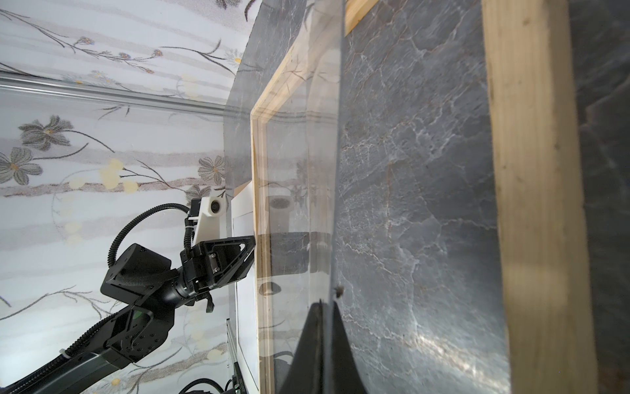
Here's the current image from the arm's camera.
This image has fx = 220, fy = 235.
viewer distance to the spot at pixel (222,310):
0.82 meters
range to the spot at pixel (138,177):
0.71 meters
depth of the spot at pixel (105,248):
0.67 meters
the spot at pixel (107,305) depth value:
0.67 meters
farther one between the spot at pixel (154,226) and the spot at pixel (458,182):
the spot at pixel (154,226)
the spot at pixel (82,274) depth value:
0.64 meters
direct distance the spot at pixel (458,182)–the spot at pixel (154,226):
0.89 meters
